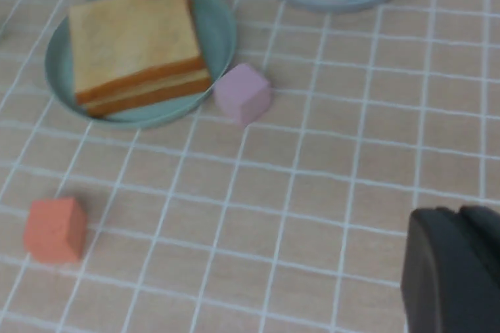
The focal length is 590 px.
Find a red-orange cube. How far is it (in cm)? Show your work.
Location: (55, 230)
Edge pixels: (55, 198), (55, 264)
Size in pixels = 264 - 198 = 66 px
Actual size ~ 5.2 cm
Depth = focal length * actual size / size in pixels = 590 * 5.2 / 66 = 46.5 cm
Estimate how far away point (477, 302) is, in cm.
8.5
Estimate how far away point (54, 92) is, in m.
0.558
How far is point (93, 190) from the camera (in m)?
0.512
